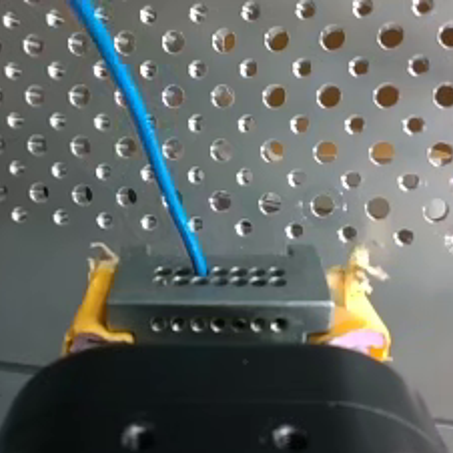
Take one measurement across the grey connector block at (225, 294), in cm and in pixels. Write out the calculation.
Physical size ~ 4.3 cm
Edge pixels: (111, 294), (329, 294)
Apparent size = 329 - 111 = 218 px
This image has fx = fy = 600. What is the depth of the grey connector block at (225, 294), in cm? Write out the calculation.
Distance from the camera = focal length * physical size / apparent size = 600 * 4.3 / 218 = 11.8 cm
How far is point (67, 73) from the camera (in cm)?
24.5
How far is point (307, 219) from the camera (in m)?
0.230
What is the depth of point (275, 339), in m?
0.118
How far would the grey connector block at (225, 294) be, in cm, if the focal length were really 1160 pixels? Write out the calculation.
Distance from the camera = focal length * physical size / apparent size = 1160 * 4.3 / 218 = 22.9 cm
